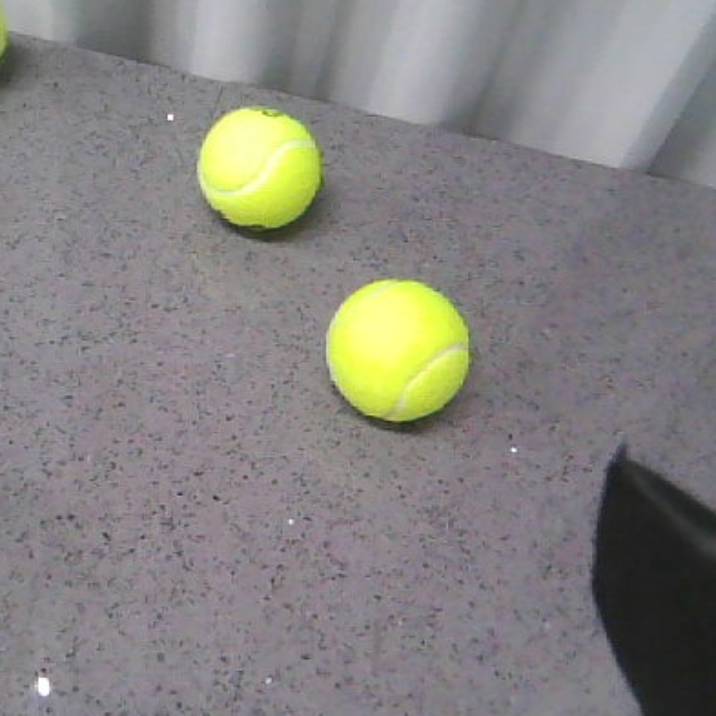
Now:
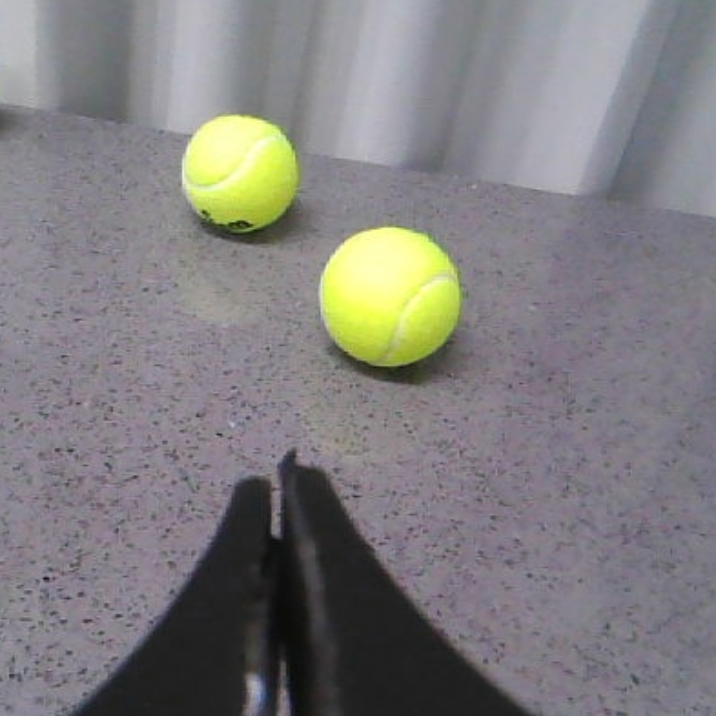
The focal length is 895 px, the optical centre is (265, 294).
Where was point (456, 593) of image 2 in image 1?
[425, 692]
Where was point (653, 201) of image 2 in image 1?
[699, 171]
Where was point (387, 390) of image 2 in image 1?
[386, 443]
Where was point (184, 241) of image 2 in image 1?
[198, 238]
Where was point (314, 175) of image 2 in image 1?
[341, 140]
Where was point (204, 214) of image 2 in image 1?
[220, 212]
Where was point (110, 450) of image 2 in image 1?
[109, 517]
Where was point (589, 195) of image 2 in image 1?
[632, 169]
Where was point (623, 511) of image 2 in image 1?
hidden
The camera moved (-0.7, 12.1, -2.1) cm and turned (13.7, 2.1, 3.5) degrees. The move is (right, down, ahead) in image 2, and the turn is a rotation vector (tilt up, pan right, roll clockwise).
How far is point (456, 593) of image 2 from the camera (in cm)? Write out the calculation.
In image 1: (425, 692)
Lens distortion: small
Corrected for the turn = (425, 692) rotated by (-13.7, -2.1, -3.5) degrees = (447, 969)
Disparity in y = 969 − 593 = 376 px
Pixels from centre = 969 − 294 = 675 px
Depth = (focal length × move down − pixels from centre × move ahead) / disparity = (895 × 12.1 − 675 × (-2.1)) / 376 = (10829.5 − (-1417.5)) / 376 = 12247 / 376 = 32.6 cm
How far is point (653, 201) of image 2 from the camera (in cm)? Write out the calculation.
In image 1: (699, 171)
Lens distortion: small
Corrected for the turn = (699, 171) rotated by (-13.7, -2.1, -3.5) degrees = (654, 362)
Disparity in y = 362 − 201 = 161 px
Pixels from centre = 362 − 294 = 68 px
Depth = (focal length × move down − pixels from centre × move ahead) / disparity = (895 × 12.1 − 68 × (-2.1)) / 161 = (10829.5 − (-142.8)) / 161 = 10972.3 / 161 = 68.2 cm
